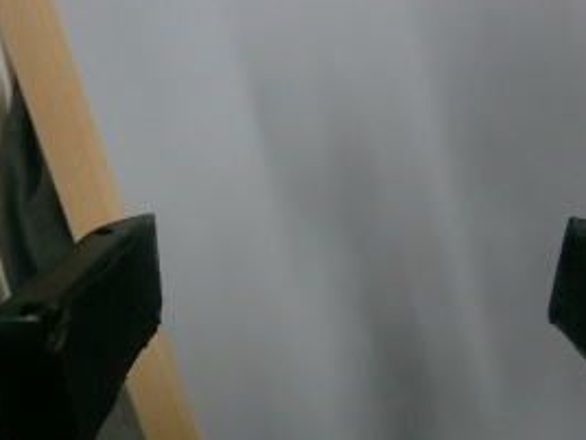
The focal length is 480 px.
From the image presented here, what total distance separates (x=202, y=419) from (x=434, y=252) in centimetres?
11.0

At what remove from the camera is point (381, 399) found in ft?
0.58

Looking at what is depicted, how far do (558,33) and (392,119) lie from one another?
0.200ft

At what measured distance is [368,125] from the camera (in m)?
0.17

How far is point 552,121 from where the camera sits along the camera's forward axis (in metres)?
0.16

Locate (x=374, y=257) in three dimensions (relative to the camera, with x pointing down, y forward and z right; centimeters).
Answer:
(1.3, 17.1, 3.0)

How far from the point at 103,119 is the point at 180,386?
10.5cm

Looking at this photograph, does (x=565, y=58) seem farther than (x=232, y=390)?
No

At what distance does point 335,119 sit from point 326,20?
3.3cm

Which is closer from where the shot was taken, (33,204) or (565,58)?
(565,58)

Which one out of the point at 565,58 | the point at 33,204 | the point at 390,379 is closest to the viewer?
the point at 565,58

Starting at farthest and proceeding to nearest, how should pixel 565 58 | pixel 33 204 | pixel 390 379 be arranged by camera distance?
pixel 33 204
pixel 390 379
pixel 565 58

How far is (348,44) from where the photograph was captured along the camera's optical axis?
0.16 meters

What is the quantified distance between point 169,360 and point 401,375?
9.6cm

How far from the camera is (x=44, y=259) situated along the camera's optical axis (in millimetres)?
241

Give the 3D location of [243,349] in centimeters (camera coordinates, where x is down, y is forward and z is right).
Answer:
(4.9, 18.1, -1.8)

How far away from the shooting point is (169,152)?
17.3cm

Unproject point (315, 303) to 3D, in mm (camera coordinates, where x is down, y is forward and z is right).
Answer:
(31, 176, 9)

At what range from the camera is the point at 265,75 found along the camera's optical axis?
6.53 inches

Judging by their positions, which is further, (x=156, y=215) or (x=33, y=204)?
(x=33, y=204)

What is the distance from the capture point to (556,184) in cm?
16.1

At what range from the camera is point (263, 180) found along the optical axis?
17.1 cm

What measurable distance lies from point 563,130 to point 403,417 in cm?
11.8
